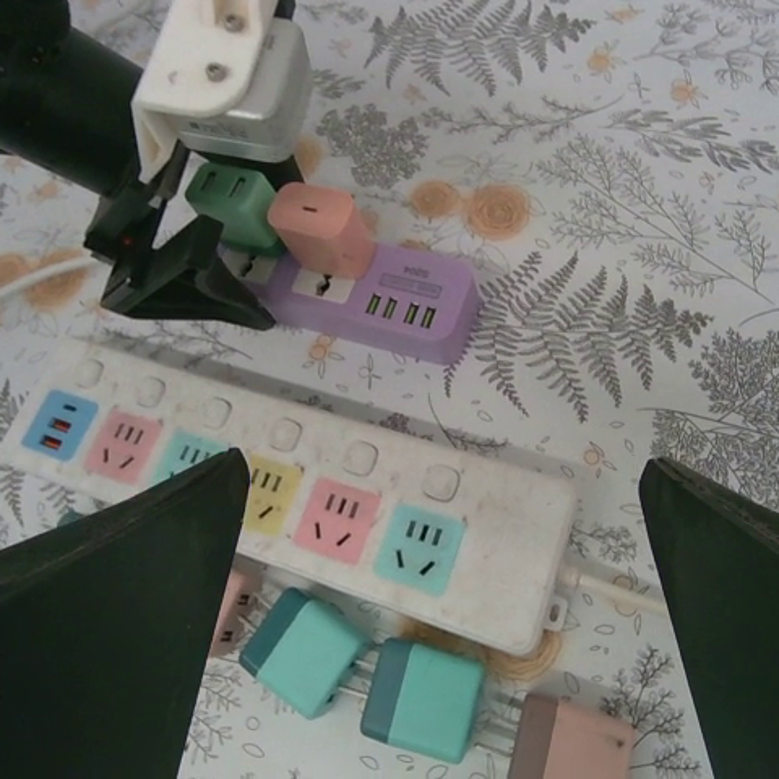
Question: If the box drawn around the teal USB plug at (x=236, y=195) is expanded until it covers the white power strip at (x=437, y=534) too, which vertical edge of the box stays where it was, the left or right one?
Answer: left

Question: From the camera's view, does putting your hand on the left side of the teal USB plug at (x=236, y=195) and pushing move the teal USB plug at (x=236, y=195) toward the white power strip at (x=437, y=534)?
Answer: yes

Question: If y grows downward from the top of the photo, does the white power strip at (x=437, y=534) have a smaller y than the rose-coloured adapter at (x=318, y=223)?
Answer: no

